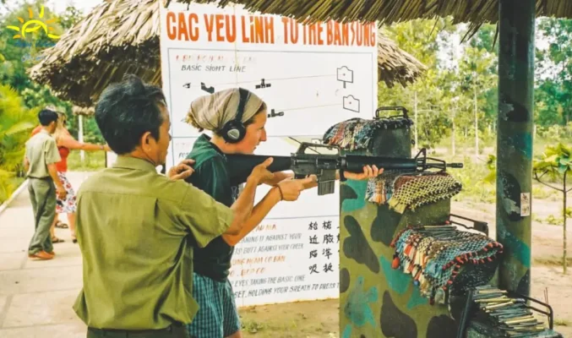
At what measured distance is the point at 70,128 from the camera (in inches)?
982

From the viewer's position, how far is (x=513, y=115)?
7.41 ft

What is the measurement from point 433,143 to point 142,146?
15.9m

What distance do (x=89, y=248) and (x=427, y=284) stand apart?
1.36 m

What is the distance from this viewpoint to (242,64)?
4.65 metres

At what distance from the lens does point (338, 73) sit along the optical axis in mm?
4898

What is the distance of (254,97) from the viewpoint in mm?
2270

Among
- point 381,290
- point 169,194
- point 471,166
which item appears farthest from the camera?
point 471,166

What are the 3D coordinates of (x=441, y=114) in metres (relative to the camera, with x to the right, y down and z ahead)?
(4.61, -1.61, 15.91)

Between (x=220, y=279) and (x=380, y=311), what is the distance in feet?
3.73

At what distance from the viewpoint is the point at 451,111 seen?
15898 mm

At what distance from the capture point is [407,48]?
43.9 ft

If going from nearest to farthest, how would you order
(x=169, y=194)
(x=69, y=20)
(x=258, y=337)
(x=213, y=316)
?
(x=169, y=194)
(x=213, y=316)
(x=258, y=337)
(x=69, y=20)

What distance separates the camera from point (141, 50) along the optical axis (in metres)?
5.38

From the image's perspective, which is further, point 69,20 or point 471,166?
point 69,20

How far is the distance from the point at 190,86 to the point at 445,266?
9.75 feet

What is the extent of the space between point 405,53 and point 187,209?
518 cm

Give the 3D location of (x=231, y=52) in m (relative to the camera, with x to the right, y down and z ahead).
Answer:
(-0.47, -1.00, 4.61)

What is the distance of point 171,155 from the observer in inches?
176

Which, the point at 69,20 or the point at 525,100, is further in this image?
the point at 69,20

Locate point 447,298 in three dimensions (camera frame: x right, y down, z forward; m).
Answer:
(0.66, 0.53, 2.21)

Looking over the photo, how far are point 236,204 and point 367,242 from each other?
1.35m
